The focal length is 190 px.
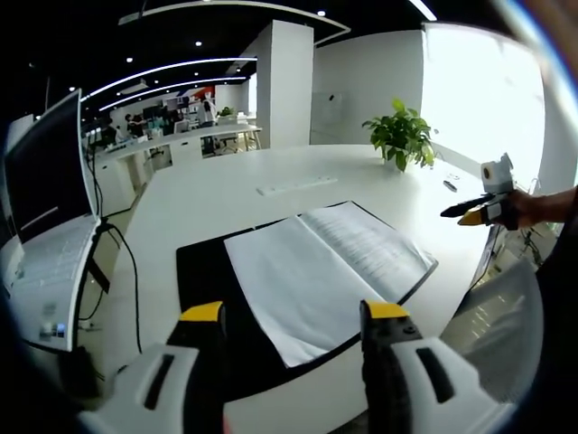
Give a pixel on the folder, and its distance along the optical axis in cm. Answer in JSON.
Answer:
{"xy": [316, 266], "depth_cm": 33.0}

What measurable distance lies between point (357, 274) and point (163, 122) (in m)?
5.64

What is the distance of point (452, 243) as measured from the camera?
380mm

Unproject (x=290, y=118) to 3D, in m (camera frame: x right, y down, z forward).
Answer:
(-0.032, -1.569, 2.780)

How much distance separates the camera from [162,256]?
0.34m

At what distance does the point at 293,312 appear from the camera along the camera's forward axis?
10.01 inches

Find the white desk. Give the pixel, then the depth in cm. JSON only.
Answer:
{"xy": [209, 193], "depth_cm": 58.9}

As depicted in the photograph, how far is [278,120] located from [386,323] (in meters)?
3.06

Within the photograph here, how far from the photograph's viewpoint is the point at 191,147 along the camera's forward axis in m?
1.99

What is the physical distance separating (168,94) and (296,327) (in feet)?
24.94

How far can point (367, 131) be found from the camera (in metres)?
2.67

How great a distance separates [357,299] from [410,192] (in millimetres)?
580

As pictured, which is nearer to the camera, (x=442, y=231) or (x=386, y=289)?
(x=386, y=289)

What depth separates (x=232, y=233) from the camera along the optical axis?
1.359ft

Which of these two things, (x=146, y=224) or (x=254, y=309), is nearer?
(x=254, y=309)

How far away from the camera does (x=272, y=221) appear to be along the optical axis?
17.99 inches

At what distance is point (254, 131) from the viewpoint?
7.697ft

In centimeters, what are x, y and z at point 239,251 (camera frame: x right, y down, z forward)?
(-10.4, 6.9, 36.4)

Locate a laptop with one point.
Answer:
(50,262)

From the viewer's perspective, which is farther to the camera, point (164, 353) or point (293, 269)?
point (293, 269)
